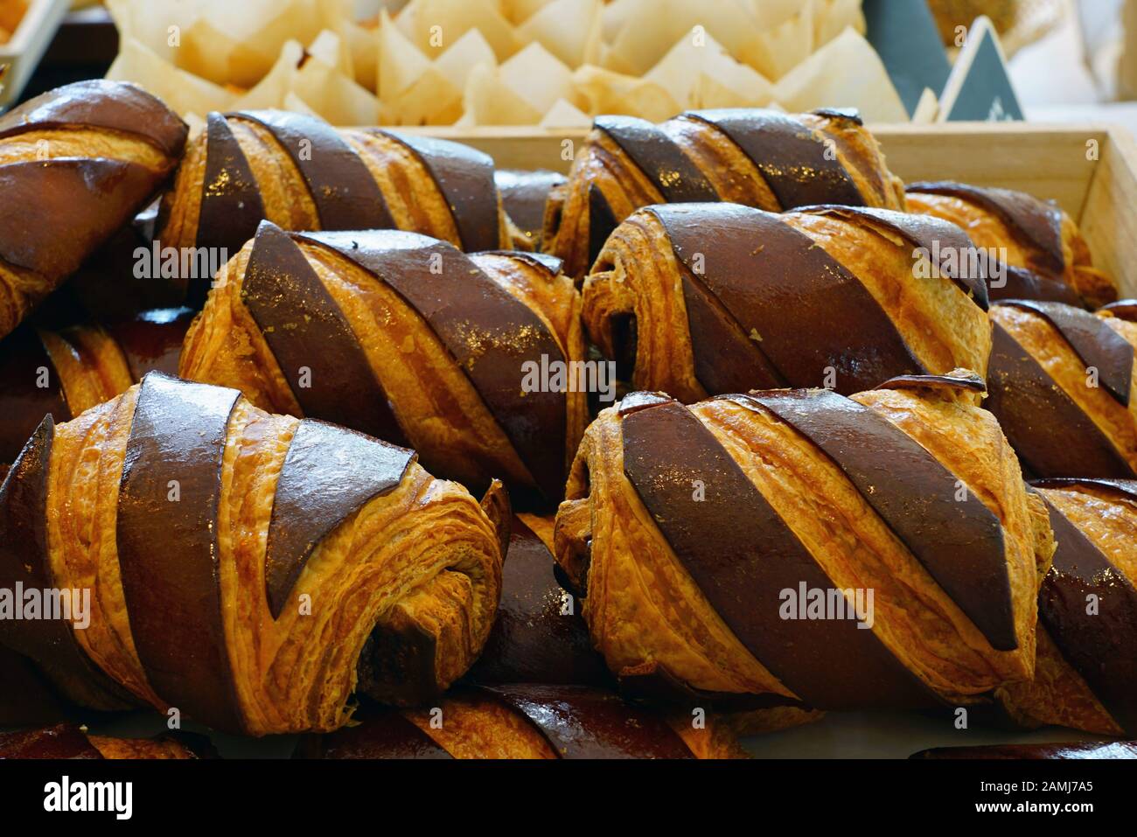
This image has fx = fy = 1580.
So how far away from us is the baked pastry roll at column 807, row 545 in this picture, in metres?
0.368m, roughly.

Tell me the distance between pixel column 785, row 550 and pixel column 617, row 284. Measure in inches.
I'd say 4.0in.

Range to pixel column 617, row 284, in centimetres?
The camera is 43.3cm from pixel column 617, row 284.

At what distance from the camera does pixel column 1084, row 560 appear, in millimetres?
Approximately 413mm.

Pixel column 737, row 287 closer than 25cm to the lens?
nope

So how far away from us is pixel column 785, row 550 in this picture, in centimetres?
Around 36.7cm.

